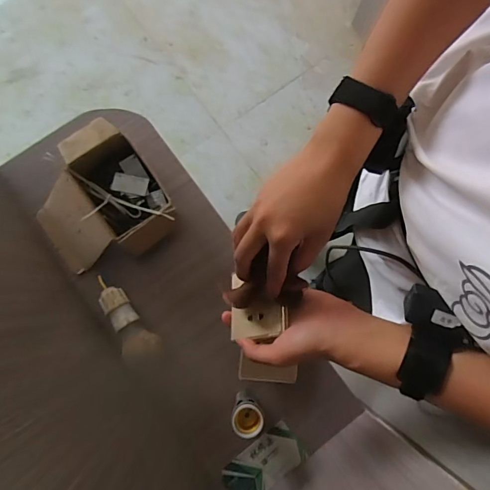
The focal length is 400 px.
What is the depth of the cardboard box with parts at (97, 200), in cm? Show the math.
Endpoints: (63, 139), (140, 255)
Actual span ≈ 20.7 cm
Span in the image = √((140 - 63)² + (255 - 139)²) = 139 px
Distance = focal length × actual span / span in the image = 400 × 20.7 / 139 = 59.6 cm
